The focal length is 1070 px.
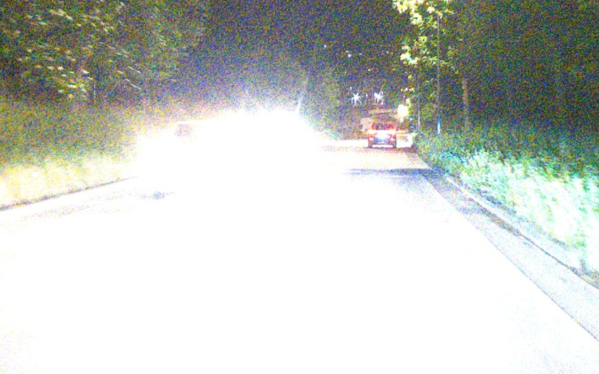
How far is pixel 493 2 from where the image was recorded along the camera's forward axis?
84.2ft

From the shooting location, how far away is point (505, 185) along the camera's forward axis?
18384 mm

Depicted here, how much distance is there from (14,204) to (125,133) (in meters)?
15.7

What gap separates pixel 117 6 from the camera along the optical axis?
28.1 m

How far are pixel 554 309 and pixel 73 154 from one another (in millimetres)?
14443

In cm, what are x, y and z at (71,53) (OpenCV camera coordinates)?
(-558, -316, 2654)

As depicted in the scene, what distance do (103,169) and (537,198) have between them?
420 inches

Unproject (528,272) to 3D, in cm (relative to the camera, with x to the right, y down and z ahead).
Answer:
(241, 86, 1117)

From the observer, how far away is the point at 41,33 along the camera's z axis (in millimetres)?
26985

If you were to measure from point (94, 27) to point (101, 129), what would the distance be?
285 cm

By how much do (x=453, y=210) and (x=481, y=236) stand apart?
432 cm

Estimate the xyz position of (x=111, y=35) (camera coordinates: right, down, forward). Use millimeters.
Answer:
(-5116, -3940, 29379)

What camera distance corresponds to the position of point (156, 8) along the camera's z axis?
30.8 m

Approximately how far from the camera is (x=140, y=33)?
30.3 metres

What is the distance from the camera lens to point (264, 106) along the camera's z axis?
227 ft

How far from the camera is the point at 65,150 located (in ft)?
68.8

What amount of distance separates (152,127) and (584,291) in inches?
1071

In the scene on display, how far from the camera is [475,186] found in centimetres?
2174
